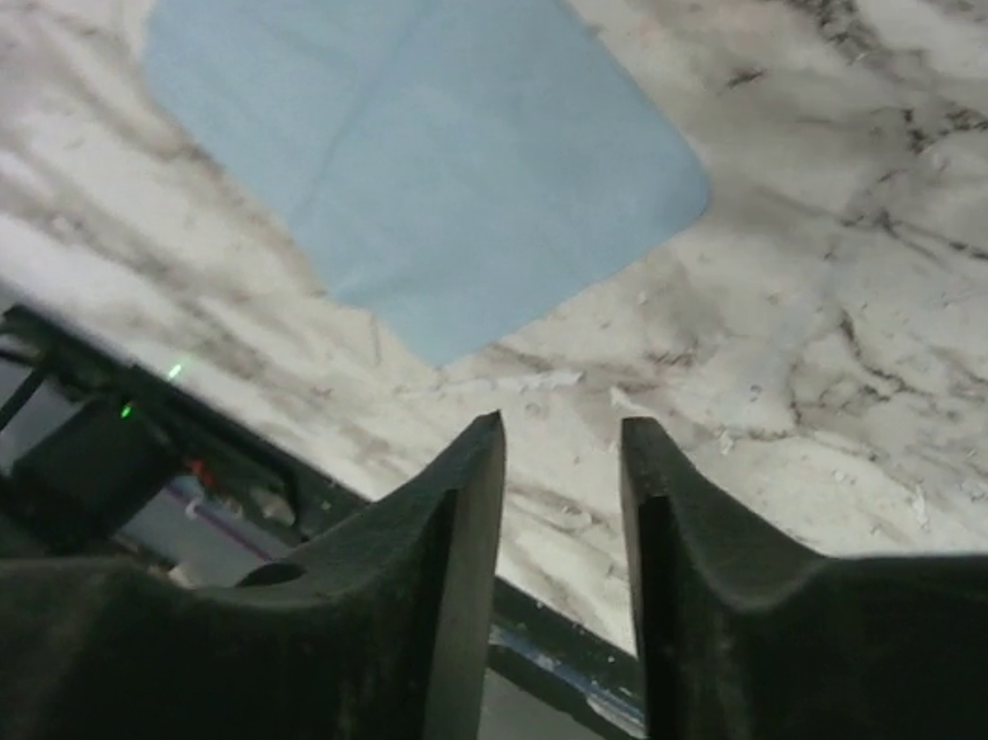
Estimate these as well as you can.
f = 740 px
If the gripper moves 0.2 meters in the direction it points, is it still short of the light blue cloth seen at column 361, row 47, or not? Write 1 for yes and 0 for no.
0
Is the gripper more to the left than the light blue cloth seen at column 361, row 47 is? Write 1 for yes and 0 for no.
0
